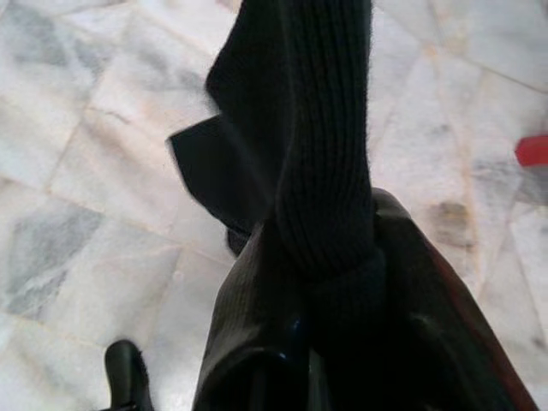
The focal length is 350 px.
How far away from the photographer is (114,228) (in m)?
0.699

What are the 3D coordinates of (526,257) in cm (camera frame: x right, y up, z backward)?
(54.7, -12.1, -74.6)

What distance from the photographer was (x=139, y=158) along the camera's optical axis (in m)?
0.718

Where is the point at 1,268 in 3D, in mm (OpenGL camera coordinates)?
(-541, -133, -685)

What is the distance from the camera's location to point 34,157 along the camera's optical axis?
2.341 ft

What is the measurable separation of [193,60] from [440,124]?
567 millimetres

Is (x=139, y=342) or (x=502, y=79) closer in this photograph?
(x=139, y=342)

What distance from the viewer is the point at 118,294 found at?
68.2 cm

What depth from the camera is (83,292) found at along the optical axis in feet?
2.237

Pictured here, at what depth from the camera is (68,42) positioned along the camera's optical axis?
743mm

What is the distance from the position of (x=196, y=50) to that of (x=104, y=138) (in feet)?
0.893

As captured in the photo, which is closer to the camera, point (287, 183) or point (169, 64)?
point (287, 183)

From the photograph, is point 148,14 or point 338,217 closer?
point 338,217

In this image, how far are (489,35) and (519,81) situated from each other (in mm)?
131

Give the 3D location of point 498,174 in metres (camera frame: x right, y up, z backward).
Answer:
(0.503, 0.060, -0.770)

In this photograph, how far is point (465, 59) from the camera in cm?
81.1

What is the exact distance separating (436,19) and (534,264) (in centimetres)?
59.9

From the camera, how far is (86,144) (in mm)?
719

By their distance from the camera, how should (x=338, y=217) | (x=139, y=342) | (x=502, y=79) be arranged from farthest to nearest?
(x=502, y=79)
(x=139, y=342)
(x=338, y=217)

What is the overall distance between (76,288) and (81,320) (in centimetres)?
6.4

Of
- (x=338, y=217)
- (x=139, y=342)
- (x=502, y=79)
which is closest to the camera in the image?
(x=338, y=217)

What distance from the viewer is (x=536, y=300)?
0.738 meters

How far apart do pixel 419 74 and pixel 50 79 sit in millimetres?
814
